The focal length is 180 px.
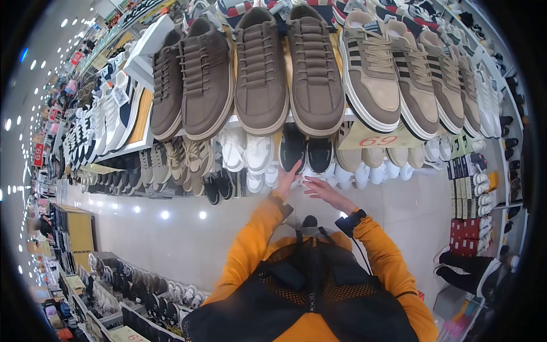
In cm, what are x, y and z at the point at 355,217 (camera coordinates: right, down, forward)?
(24.0, 13.1, 42.3)

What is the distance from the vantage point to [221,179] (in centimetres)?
106.1

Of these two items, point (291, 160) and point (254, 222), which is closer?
point (254, 222)

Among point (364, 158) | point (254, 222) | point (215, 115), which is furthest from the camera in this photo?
point (364, 158)

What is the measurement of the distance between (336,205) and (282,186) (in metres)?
0.17

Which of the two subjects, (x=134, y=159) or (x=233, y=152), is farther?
(x=134, y=159)

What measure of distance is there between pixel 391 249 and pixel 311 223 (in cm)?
104.2

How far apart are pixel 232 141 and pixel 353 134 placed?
43.5cm

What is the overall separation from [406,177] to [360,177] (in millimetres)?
334

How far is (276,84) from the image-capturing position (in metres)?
0.27

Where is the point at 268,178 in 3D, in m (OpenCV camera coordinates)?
(0.008, 0.054, 1.036)

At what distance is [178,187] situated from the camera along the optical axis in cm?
111.9

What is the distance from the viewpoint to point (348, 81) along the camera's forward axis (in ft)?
0.89

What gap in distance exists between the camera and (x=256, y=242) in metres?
0.43

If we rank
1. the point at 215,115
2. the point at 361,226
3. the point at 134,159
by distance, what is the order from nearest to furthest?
the point at 215,115 → the point at 361,226 → the point at 134,159

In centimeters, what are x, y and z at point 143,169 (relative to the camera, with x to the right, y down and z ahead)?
(-64.5, 0.1, 74.7)

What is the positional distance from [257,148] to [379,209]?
48.54 inches

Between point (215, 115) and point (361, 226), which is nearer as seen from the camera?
point (215, 115)

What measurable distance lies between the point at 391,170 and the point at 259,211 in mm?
872

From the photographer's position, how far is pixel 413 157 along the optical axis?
52.1cm

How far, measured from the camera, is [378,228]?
14.41 inches

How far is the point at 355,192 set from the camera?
129.3cm

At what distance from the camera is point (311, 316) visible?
0.19 meters
